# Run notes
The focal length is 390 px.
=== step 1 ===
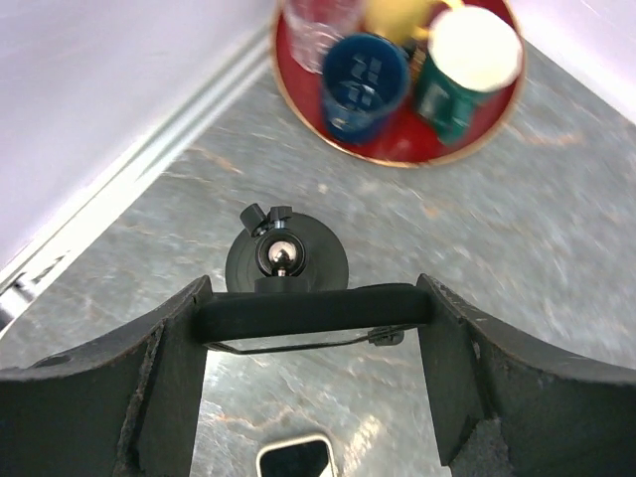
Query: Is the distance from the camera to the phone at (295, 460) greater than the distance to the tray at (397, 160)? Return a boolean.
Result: False
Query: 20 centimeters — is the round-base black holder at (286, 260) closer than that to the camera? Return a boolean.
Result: False
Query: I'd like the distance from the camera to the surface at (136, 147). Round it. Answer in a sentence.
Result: The range from the camera to the surface at (136, 147) is 47 centimeters.
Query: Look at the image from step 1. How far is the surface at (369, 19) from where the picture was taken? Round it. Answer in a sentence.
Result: Along the camera's viewing axis, the surface at (369, 19) is 43 centimeters out.
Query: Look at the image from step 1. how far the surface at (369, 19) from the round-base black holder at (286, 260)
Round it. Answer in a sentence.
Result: The surface at (369, 19) and the round-base black holder at (286, 260) sit about 32 centimeters from each other.
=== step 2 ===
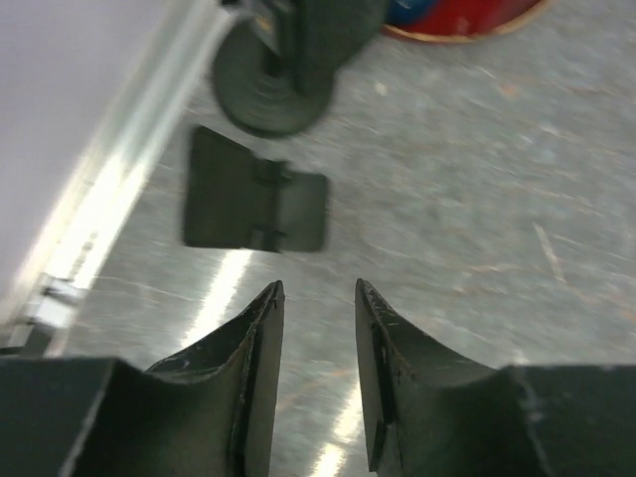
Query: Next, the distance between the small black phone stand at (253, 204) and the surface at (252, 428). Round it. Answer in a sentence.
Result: Going straight from the small black phone stand at (253, 204) to the surface at (252, 428) covers 27 centimeters.
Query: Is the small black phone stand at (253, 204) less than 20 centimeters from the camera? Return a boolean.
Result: False
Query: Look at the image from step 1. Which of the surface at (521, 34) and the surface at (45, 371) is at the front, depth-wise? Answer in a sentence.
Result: Of the surface at (521, 34) and the surface at (45, 371), the shallower in depth is the surface at (45, 371).
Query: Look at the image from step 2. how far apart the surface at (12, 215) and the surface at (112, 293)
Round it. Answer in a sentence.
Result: Going straight from the surface at (12, 215) to the surface at (112, 293) covers 10 centimeters.
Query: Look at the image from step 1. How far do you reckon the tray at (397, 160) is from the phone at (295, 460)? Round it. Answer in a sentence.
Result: A string stretched from the tray at (397, 160) to the phone at (295, 460) would measure 33 centimeters.
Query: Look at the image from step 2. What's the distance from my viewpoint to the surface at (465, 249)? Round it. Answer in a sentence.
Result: Relative to the camera, the surface at (465, 249) sits at a depth of 37 centimeters.
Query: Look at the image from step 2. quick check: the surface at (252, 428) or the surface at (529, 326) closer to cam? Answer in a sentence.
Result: Between the surface at (252, 428) and the surface at (529, 326), the one that comes first in depth is the surface at (252, 428).
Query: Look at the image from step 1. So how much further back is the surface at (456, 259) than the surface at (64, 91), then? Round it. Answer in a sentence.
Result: Compared with the surface at (64, 91), the surface at (456, 259) is farther from the lens by 8 centimeters.
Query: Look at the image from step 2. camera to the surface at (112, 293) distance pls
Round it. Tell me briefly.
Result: The surface at (112, 293) is at a depth of 33 centimeters.
